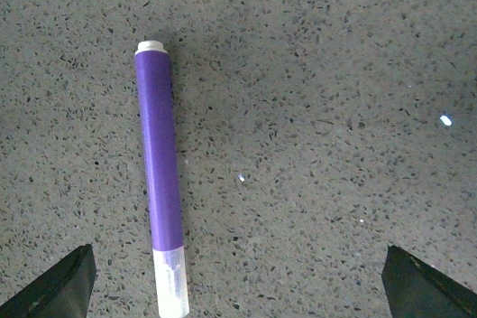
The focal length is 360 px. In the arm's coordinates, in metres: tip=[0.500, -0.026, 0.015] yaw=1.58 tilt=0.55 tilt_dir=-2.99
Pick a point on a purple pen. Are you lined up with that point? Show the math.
Purple pen: pixel (152, 61)
Spot straight below the gripper: (231, 231)
Error right in the picture ~ -0.037 m
Error up in the picture ~ 0.077 m
Picture right, in the arm's axes = (cos(yaw), sin(yaw)) = (cos(1.58), sin(1.58)) = (-0.009, 1.000)
Picture up, in the arm's axes = (-sin(yaw), cos(yaw)) = (-1.000, -0.009)
Move = error right * picture right + error up * picture up = -0.037 * (-0.009, 1.000) + 0.077 * (-1.000, -0.009) = (-0.077, -0.038) m
Target = tip + move = (0.500, -0.026) + (-0.077, -0.038) = (0.423, -0.064) m
Length of the move = sqrt((-0.077)**2 + (-0.038)**2) = 0.086 m
Lined up (within 0.02 m)? 0.086 >= 0.02, so no
